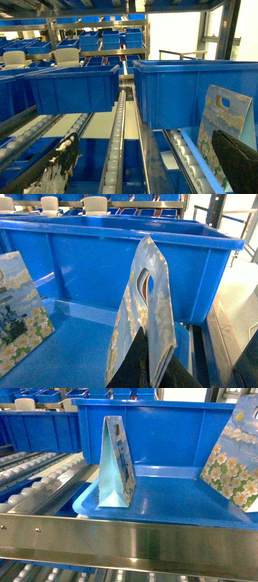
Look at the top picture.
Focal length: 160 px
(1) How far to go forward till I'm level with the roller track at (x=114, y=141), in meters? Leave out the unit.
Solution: 0.254
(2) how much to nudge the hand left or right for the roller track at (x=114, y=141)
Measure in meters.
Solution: 0.058 left
